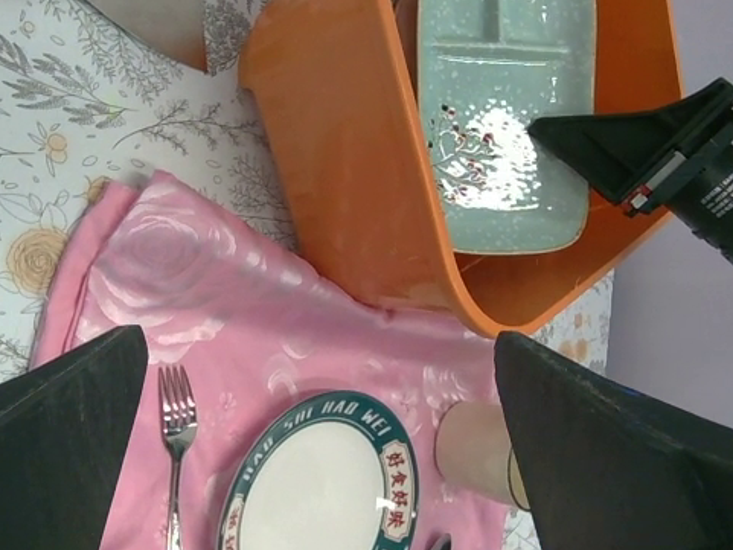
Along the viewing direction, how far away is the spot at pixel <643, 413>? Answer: Looks like 9.4 cm.
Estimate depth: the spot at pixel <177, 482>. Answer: Somewhere near 38.7 cm.
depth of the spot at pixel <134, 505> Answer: 36.6 cm, roughly.
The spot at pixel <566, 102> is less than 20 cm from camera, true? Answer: no
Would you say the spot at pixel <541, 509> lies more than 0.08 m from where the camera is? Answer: yes
